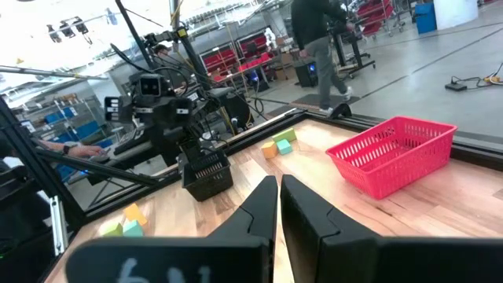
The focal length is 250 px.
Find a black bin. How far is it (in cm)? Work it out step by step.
Position in the image: (200, 181)
Edges: (184, 187), (229, 167)
Span in pixels = √((229 - 184)² + (187 - 167)²) = 49 px
True span ≈ 10.4 cm
Distance = focal length × true span / span in pixels = 250 × 10.4 / 49 = 53.1 cm
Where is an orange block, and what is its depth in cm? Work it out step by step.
Position in the image: (134, 215)
Edges: (128, 206), (140, 224)
Span in pixels = √((140 - 128)² + (224 - 206)²) = 22 px
True span ≈ 5.0 cm
Distance = focal length × true span / span in pixels = 250 × 5.0 / 22 = 56.8 cm
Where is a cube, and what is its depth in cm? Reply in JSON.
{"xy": [285, 148], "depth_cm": 63.0}
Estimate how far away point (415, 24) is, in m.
5.439
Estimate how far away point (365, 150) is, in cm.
43.8
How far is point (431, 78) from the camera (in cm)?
325.3
